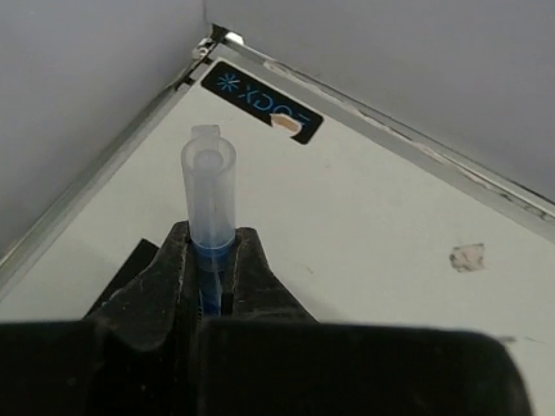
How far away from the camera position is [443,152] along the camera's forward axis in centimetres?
44.9

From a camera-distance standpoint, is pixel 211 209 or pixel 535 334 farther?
pixel 535 334

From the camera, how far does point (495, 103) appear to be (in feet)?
1.277

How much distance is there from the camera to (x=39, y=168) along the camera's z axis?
0.376 metres

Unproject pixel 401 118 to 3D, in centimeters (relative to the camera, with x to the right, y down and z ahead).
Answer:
(11.1, -8.1, 46.0)

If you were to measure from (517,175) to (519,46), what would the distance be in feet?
0.440

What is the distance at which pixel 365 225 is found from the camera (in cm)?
40.4

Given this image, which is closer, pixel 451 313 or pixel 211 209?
pixel 211 209

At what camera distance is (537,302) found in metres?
0.393

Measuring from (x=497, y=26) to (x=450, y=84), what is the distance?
0.067 m

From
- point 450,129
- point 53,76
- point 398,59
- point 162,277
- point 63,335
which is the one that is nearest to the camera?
point 63,335

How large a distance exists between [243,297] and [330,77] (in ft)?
1.317

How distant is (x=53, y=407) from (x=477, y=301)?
395 millimetres

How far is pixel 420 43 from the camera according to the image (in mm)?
379

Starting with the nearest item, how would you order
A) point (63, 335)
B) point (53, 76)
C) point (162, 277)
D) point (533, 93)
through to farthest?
point (63, 335), point (162, 277), point (53, 76), point (533, 93)

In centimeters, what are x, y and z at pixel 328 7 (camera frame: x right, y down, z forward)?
(4.0, -16.0, 39.6)

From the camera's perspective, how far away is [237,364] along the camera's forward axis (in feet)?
0.108

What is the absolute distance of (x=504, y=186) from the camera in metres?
0.441

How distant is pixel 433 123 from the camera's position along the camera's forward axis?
443 mm

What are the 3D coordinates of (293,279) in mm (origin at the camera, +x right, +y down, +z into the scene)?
(11, 52, 379)

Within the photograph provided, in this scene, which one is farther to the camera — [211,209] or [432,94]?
[432,94]

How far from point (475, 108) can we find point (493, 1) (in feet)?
0.324

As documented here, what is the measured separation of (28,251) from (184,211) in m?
0.127
